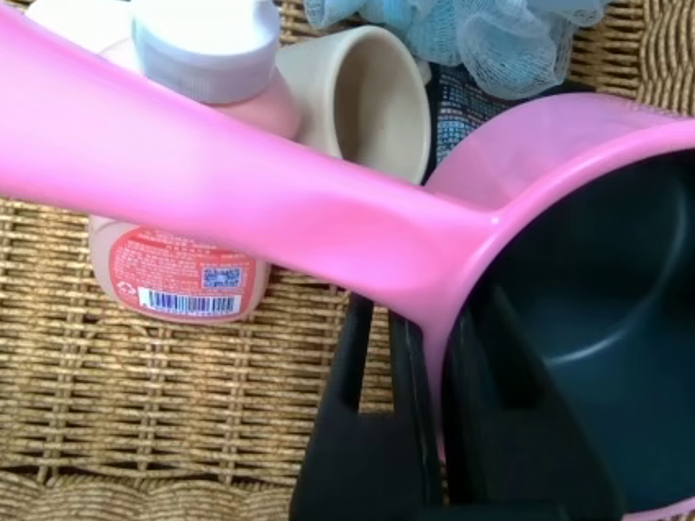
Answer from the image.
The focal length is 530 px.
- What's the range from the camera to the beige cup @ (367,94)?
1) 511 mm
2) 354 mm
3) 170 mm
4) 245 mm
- 3
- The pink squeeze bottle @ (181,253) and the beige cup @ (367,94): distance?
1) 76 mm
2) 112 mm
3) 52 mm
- 1
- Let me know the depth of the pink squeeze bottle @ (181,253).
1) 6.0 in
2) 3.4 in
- 1
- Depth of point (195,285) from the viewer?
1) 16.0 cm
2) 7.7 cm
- 1
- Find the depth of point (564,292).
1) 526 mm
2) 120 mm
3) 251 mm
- 2
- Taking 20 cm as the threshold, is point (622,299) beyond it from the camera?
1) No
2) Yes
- 1
